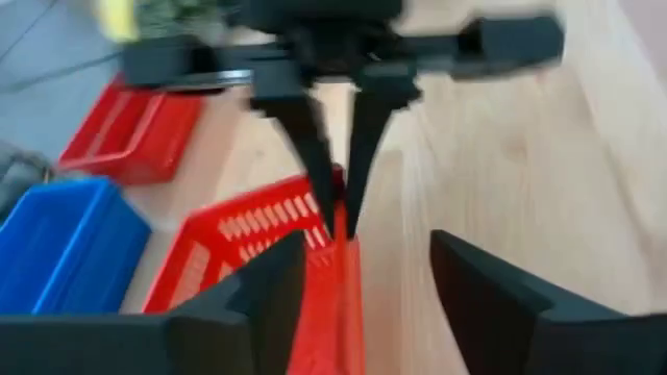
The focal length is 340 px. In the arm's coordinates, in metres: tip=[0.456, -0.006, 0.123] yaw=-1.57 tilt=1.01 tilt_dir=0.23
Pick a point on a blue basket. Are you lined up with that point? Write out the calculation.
Blue basket: pixel (49, 248)
Spot straight below the gripper: (423, 335)
Gap right in the picture ≈ -0.355 m
Gap up in the picture ≈ 0.101 m
Picture right, in the arm's axes = (cos(yaw), sin(yaw)) = (cos(-1.57), sin(-1.57)) = (0.001, -1.000)
Picture up, in the arm's axes = (-sin(yaw), cos(yaw)) = (1.000, 0.001)
Move = gap right × picture right + gap up × picture up = -0.355 × (0.001, -1.000) + 0.101 × (1.000, 0.001) = (0.101, 0.355) m
Target = tip + move = (0.456, -0.006) + (0.101, 0.355) = (0.557, 0.349) m
Distance to move = √(0.101² + 0.355²) = 0.369 m
Lined up (within 0.02 m)? 0.369 ≥ 0.02, so no
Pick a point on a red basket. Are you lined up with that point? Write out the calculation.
Red basket: pixel (107, 141)
Spot straight below the gripper: (423, 335)
Gap right in the picture ≈ -0.339 m
Gap up in the picture ≈ 0.238 m
Picture right, in the arm's axes = (cos(yaw), sin(yaw)) = (cos(-1.57), sin(-1.57)) = (0.001, -1.000)
Picture up, in the arm's axes = (-sin(yaw), cos(yaw)) = (1.000, 0.001)
Move = gap right × picture right + gap up × picture up = -0.339 × (0.001, -1.000) + 0.238 × (1.000, 0.001) = (0.238, 0.339) m
Target = tip + move = (0.456, -0.006) + (0.238, 0.339) = (0.694, 0.333) m
Distance to move = √(0.238² + 0.339²) = 0.414 m
Lined up (within 0.02 m)? 0.414 ≥ 0.02, so no
